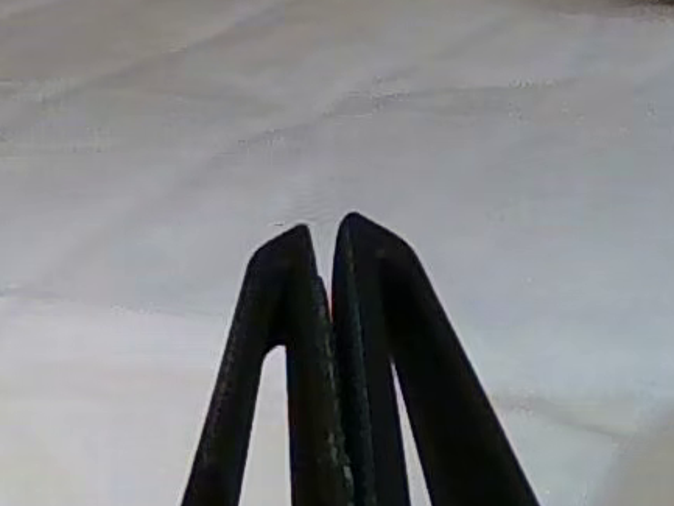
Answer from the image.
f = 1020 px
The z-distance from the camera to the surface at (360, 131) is 565 mm.
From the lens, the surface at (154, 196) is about 525 mm away.
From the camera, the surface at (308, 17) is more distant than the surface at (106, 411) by 139 mm.
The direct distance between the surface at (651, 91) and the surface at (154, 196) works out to 290 mm.
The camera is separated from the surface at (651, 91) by 604 mm.
